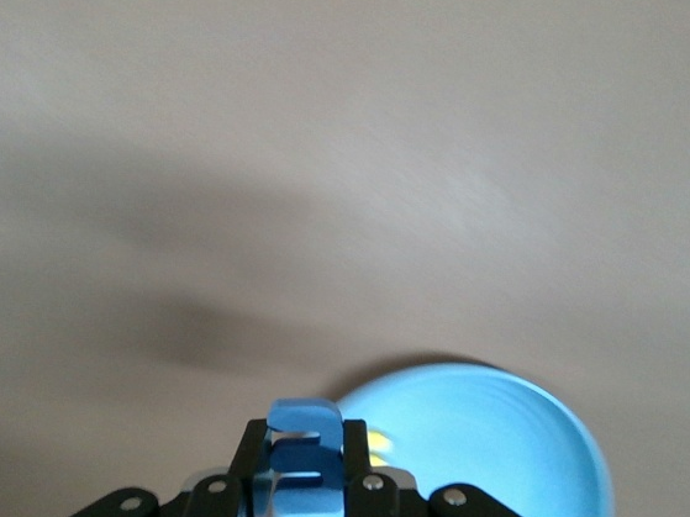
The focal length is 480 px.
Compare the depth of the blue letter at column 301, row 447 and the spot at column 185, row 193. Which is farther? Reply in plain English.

The spot at column 185, row 193 is deeper.

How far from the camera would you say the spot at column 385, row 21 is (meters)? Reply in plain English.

0.259 meters.

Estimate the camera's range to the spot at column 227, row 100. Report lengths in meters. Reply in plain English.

That's 0.258 meters.

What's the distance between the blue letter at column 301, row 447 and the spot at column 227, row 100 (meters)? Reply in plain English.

Approximately 0.191 meters.

